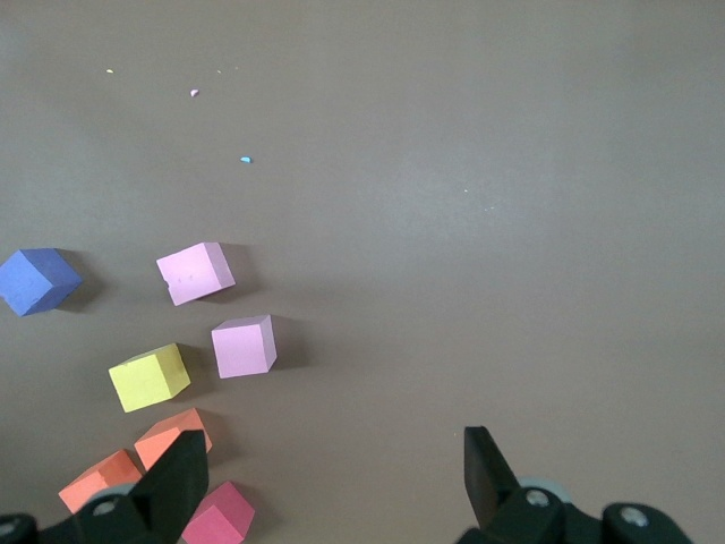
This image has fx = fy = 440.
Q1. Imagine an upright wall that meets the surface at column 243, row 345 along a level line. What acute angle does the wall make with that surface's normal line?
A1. 0 degrees.

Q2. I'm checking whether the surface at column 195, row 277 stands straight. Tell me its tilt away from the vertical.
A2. 89 degrees.

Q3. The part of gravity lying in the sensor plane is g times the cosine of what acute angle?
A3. 85 degrees.

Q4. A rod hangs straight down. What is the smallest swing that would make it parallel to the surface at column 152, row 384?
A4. 89 degrees.

